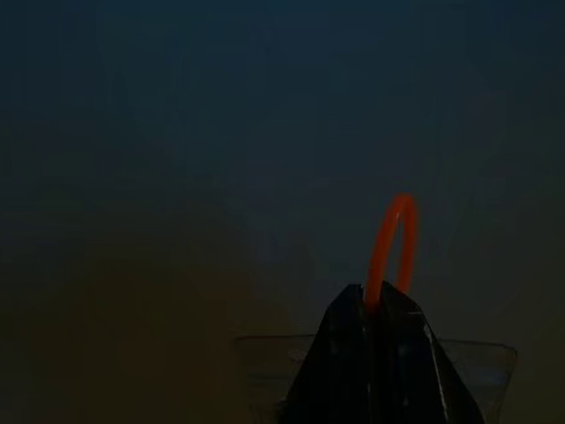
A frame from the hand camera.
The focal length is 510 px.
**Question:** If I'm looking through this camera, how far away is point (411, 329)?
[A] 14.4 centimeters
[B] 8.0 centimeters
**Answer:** B

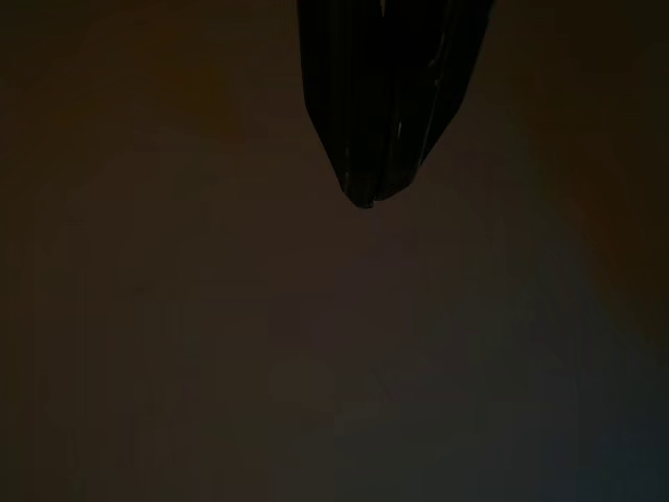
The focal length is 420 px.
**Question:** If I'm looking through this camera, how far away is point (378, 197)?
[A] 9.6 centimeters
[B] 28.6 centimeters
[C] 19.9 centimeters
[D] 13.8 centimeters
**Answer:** A

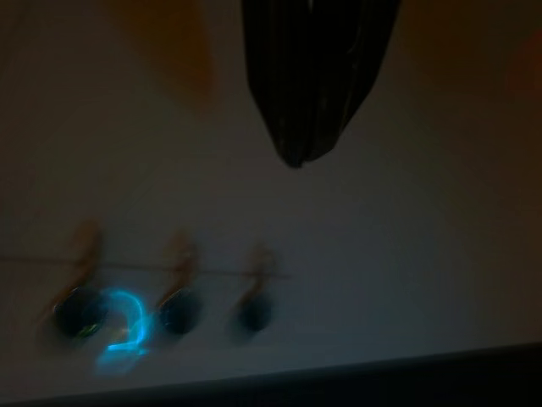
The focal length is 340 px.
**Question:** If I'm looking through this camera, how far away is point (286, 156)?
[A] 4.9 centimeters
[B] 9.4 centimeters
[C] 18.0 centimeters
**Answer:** B

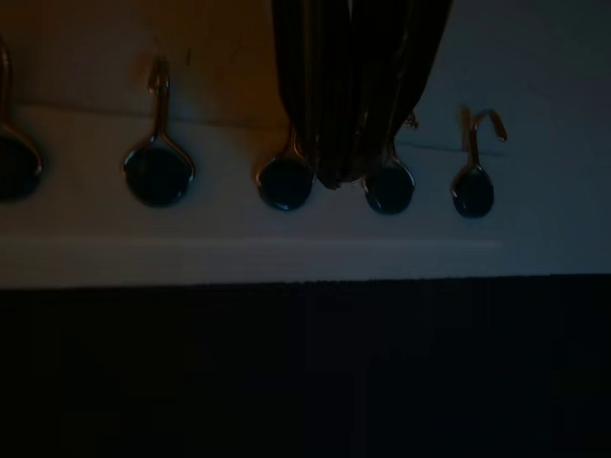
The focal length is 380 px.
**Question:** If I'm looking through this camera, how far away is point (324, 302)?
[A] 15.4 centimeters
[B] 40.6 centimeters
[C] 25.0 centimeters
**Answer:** A

